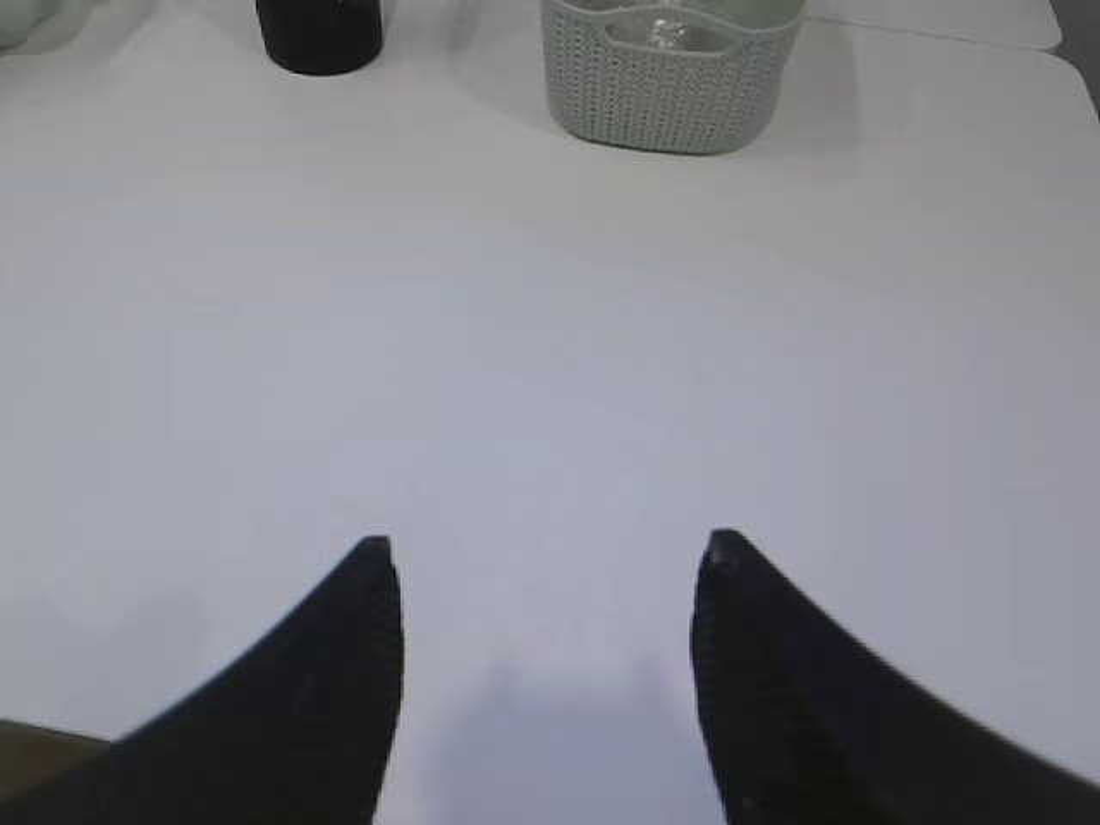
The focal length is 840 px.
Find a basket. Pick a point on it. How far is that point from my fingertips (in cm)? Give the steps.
Where the fingertips would meet: at (545, 557), depth ≈ 12.1 cm
Basket: at (700, 95), depth ≈ 48.6 cm
Ahead = object depth - fingertip depth = 48.6 - 12.1 = 36.5 cm
Right of the fingertips ≈ 8.5 cm
Down from the fingertips ≈ -19.0 cm
Distance = √(ahead² + right² + down²) = √(36.5² + 8.5² + (-19.0)²) = 42.0 cm
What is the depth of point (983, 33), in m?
0.628
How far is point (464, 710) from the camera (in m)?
0.326
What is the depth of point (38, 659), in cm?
32.9
